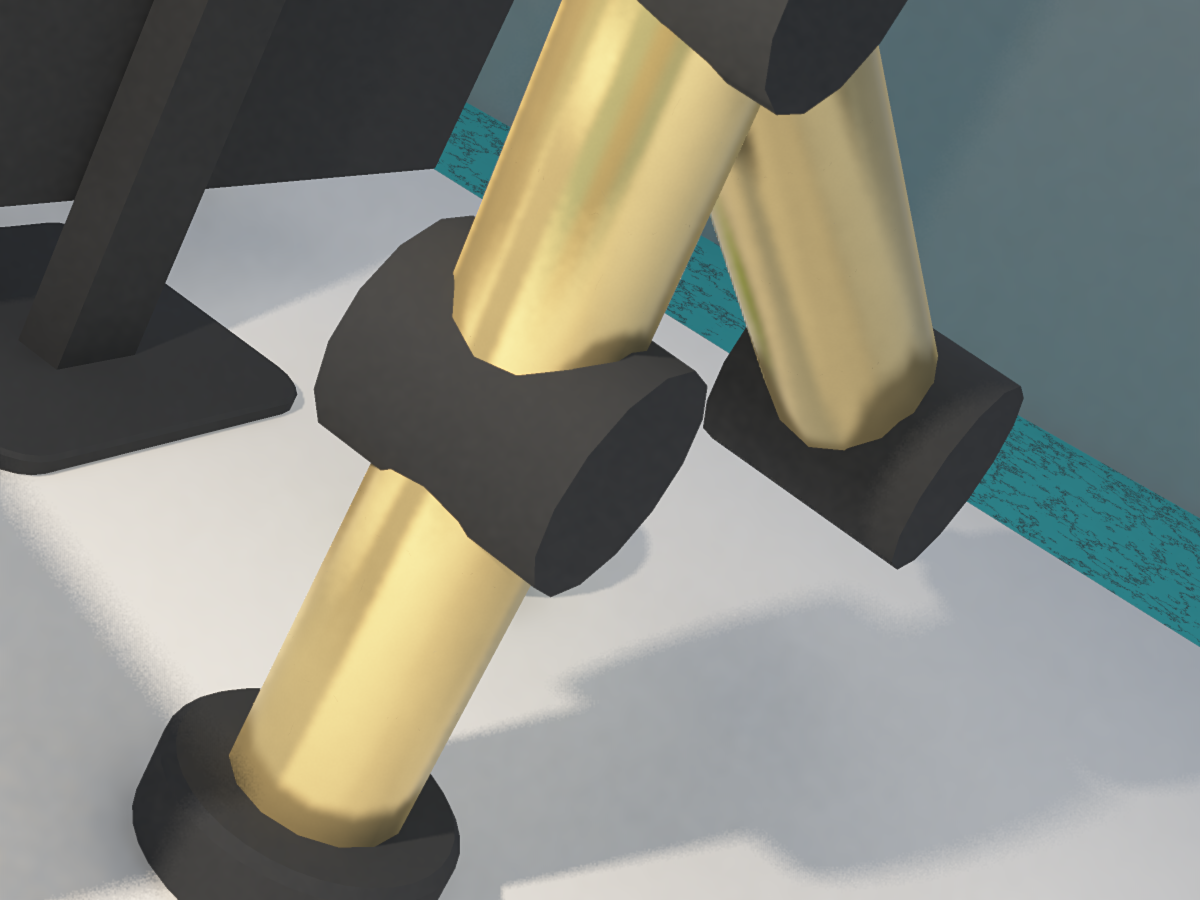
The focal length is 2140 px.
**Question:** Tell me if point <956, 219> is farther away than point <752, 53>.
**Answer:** yes

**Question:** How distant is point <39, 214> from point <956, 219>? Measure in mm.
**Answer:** Straight-line distance, point <956, 219> to point <39, 214>: 2980mm.

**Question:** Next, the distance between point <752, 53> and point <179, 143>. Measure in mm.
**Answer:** From point <752, 53> to point <179, 143> it is 441mm.

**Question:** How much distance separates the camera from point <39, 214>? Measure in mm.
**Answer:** The camera sees point <39, 214> at a depth of 1127mm.

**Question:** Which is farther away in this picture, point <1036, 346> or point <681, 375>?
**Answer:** Of point <1036, 346> and point <681, 375>, the camera is farther from point <1036, 346>.

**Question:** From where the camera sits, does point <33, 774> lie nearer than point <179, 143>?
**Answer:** yes

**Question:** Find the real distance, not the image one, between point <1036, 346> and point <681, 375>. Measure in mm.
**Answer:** The real-world distance between point <1036, 346> and point <681, 375> is approximately 3409mm.

